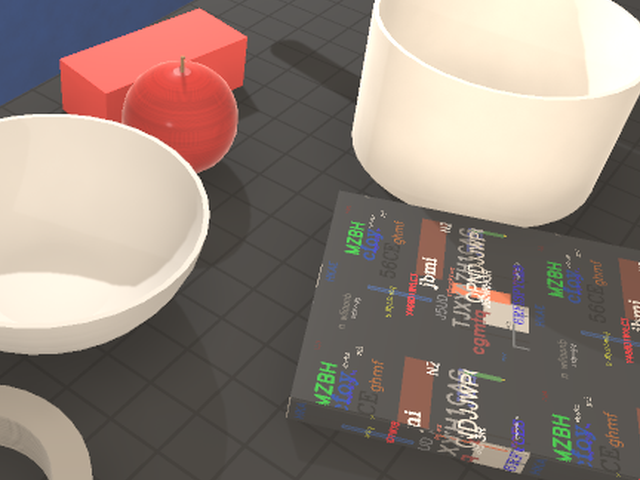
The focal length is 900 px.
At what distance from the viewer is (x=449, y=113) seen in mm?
532

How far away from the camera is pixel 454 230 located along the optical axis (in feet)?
1.789

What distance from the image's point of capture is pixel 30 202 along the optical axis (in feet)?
1.677

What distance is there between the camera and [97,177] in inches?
20.37

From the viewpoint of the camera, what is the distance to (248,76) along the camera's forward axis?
2.214ft

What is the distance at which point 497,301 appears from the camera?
0.504 m

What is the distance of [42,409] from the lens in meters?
0.393

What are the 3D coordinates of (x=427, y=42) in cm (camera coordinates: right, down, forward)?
(7.6, -14.2, 66.7)

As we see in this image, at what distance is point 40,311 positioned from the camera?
464 mm

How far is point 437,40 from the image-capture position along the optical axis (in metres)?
0.669
